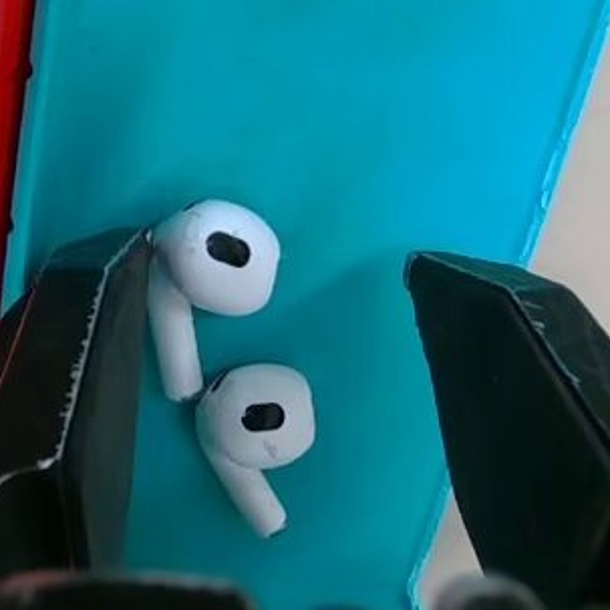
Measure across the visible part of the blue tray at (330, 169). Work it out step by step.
True span ≈ 7.3 cm
Opposite edges: (22, 133), (549, 196)
Span in pixels = √((549 - 22)² + (196 - 133)²) = 531 px
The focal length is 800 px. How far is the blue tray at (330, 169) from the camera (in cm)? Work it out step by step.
Distance = focal length · true span / span in pixels = 800 · 7.3 / 531 = 11.0 cm
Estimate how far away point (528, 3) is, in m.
0.106
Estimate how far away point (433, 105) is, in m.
0.107
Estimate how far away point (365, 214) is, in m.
0.109
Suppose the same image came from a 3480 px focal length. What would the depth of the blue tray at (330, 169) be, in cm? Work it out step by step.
Distance = focal length · true span / span in pixels = 3480 · 7.3 / 531 = 47.8 cm
